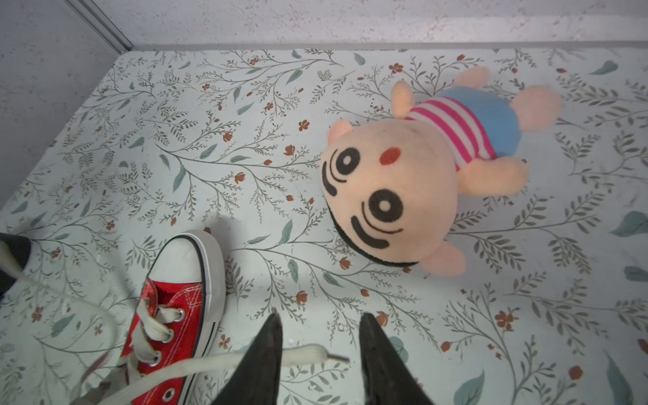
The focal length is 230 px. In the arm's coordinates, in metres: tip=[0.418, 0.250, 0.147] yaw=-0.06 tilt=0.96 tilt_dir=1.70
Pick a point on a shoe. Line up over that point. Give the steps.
Shoe: at (179, 313)
Where the gripper would land: (357, 324)
Gap right in the picture ≈ -0.156 m
Gap up in the picture ≈ 0.007 m
Picture right, in the arm's axes = (cos(yaw), sin(yaw)) = (cos(-0.06), sin(-0.06)) = (0.998, -0.060)
Picture up, in the arm's axes = (-sin(yaw), cos(yaw)) = (0.060, 0.998)
Move = gap right × picture right + gap up × picture up = -0.156 × (0.998, -0.060) + 0.007 × (0.060, 0.998) = (-0.155, 0.016) m
Goal = tip + move = (0.418, 0.250) + (-0.155, 0.016) = (0.263, 0.266) m
Length of the move = √((-0.155)² + 0.016²) = 0.156 m
Lined up already (within 0.02 m)? 0.156 ≥ 0.02, so no
